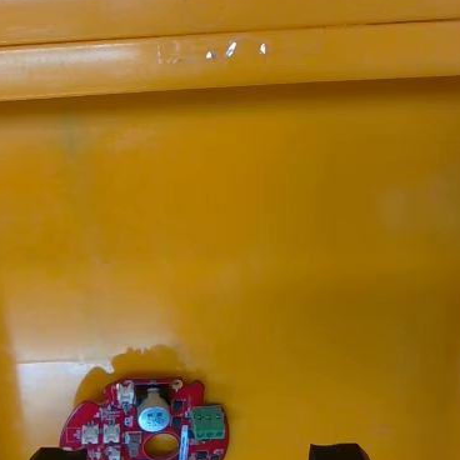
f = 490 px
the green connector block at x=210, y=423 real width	17 mm
